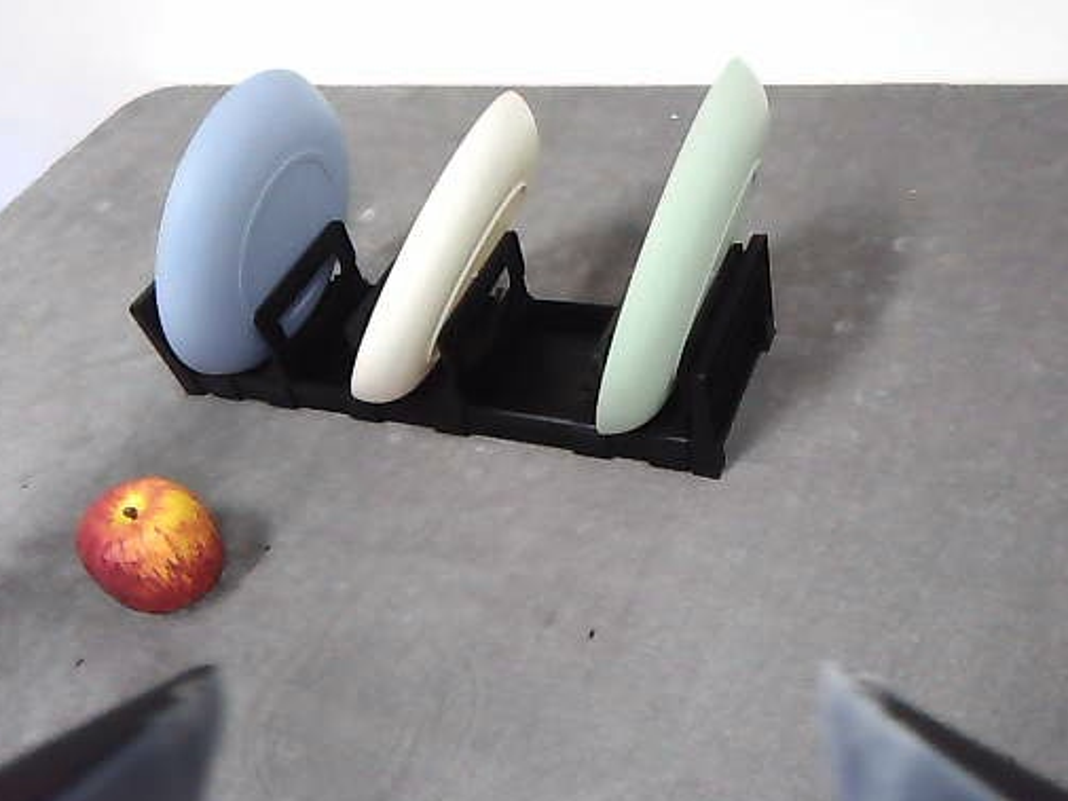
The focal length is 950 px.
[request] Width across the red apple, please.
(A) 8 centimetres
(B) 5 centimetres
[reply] A
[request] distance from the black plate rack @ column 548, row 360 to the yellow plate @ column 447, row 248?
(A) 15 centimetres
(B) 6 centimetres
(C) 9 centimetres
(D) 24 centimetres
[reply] A
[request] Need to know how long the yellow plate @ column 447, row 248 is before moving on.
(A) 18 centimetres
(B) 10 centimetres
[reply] A
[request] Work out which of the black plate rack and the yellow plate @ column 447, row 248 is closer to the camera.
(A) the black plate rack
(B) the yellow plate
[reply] B
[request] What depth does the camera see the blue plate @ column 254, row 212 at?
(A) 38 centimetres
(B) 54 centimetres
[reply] B
